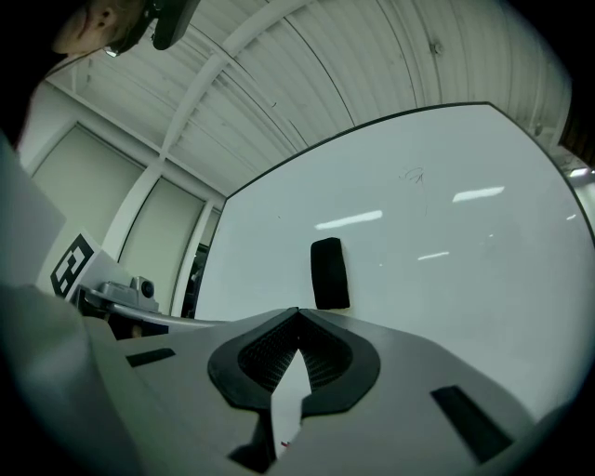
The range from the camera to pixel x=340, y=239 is 24 cm.
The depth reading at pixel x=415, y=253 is 17 cm.
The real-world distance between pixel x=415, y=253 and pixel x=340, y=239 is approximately 12 cm.
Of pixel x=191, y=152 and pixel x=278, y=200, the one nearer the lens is pixel x=278, y=200.
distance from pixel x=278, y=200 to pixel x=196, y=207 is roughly 218 cm
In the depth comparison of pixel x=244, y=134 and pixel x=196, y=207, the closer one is pixel x=244, y=134.
